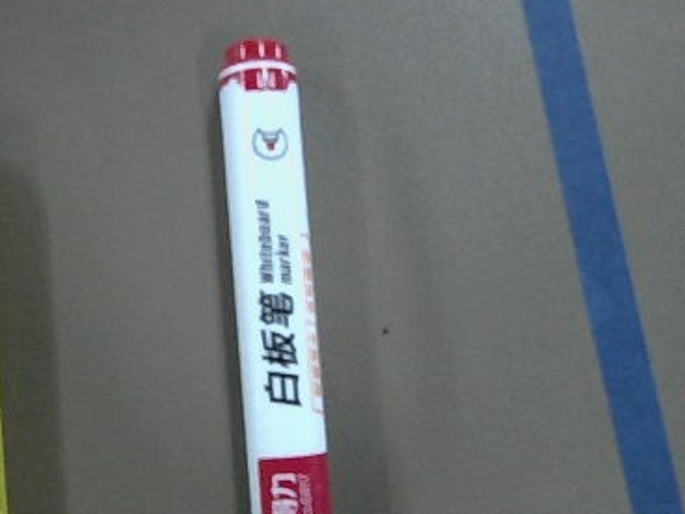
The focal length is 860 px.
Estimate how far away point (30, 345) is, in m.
0.17
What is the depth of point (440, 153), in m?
0.18
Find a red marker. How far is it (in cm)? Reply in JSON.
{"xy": [259, 88], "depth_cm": 16.5}
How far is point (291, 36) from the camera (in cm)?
18.2
